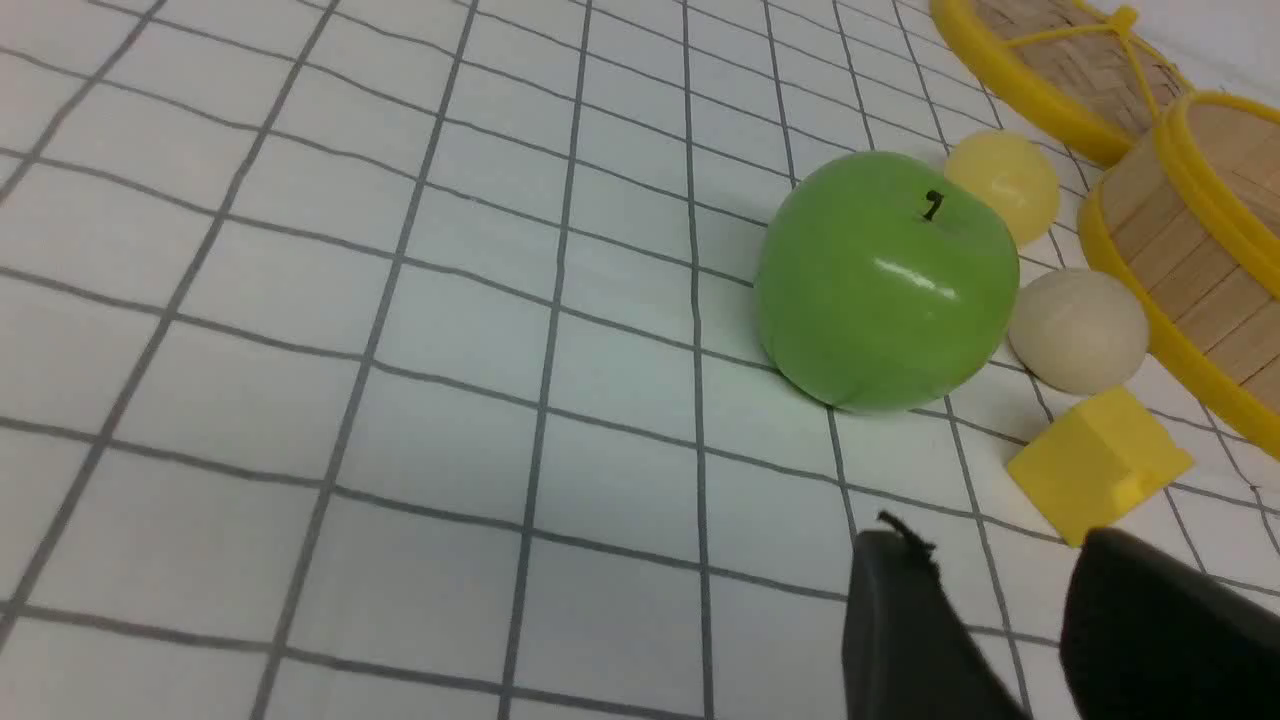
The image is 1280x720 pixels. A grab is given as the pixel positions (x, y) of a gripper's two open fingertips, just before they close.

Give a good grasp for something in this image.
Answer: [[987, 396], [1171, 568]]

